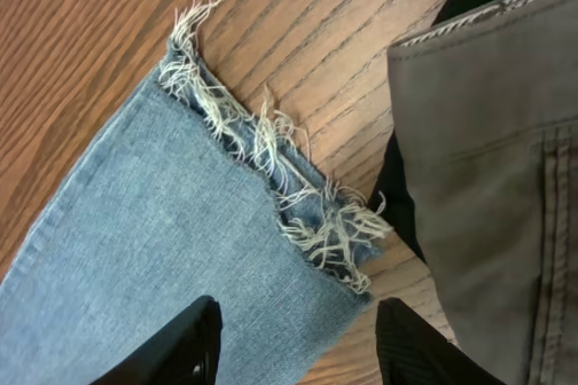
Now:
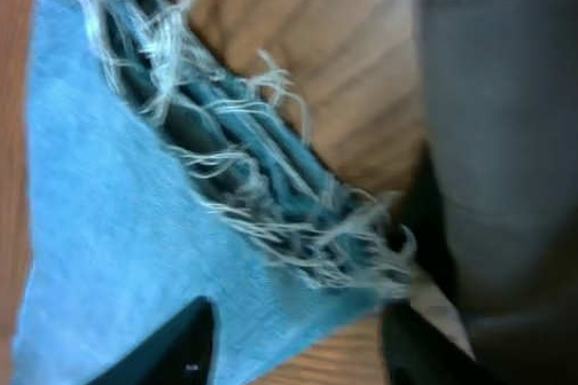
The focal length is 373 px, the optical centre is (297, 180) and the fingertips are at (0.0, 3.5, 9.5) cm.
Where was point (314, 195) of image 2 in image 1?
[314, 194]
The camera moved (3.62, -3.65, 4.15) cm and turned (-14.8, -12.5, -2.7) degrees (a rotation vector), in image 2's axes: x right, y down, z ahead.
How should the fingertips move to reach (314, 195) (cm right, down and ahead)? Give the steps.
Match in image 1: (314, 194)
Lens distortion: small
Corrected for the turn = (314, 194) rotated by (14.8, 12.5, 2.7) degrees = (401, 98)
Shift in y = 98 - 195 = -97 px
Pixels from centre = 98 - 180 = -82 px
Depth = (focal length × move down - pixels from centre × move ahead) / shift = (373 × (-3.65) - (-82) × 4.15) / (-97) = (-1361.45 - (-340.3)) / (-97) = -1021.15 / (-97) = 10.5 cm
Right of the camera = (x - centre x) × depth / focal length = (314 - 297) × 10.5 / 373 = 0.5 cm
Down from the camera = (y - centre y) × depth / focal length = (195 - 180) × 10.5 / 373 = 0.4 cm
From the fingertips = (right, down, depth) - fingertips = (0.5, 0.4, 10.5) - (0.0, 3.5, 9.5) = (0.5, -3.1, 1.0) cm
Between the fingers? no
